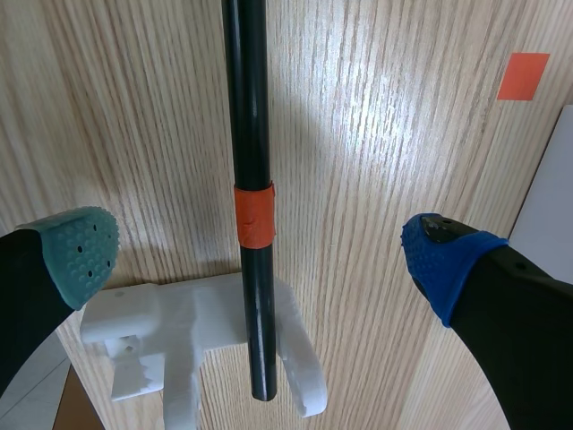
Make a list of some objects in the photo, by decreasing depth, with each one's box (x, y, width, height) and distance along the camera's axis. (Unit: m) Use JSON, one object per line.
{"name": "white board", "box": [509, 105, 64, 178], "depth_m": 0.176}
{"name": "orange square sticker", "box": [497, 53, 53, 47], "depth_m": 0.145}
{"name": "white plastic bracket", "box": [81, 273, 247, 157], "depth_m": 0.131}
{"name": "black rod", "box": [222, 0, 55, 401], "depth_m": 0.081}

